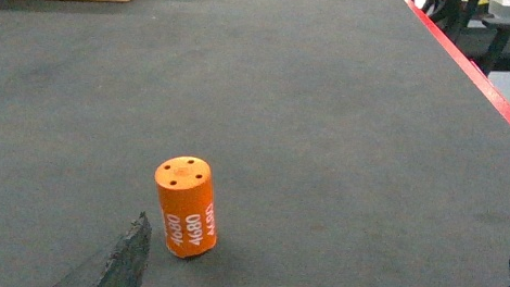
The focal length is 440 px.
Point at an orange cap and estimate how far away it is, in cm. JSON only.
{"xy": [183, 177], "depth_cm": 35.2}
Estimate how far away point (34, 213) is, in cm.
43.0
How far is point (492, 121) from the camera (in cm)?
62.8
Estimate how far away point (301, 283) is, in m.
0.363
